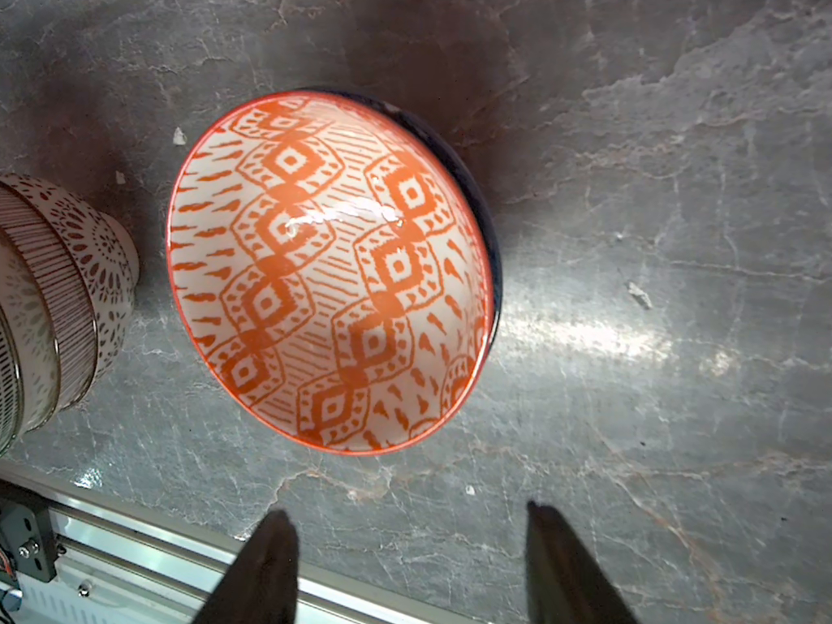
**Question:** How far is the orange-rimmed bowl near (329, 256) displaced sideways from the gripper fingers, in inches?
**Answer:** Maybe 1.3in to the left.

**Question:** How far ahead along the tool axis is the orange-rimmed bowl from the TCP, in inches?
**Answer:** About 5.5in, forward only.

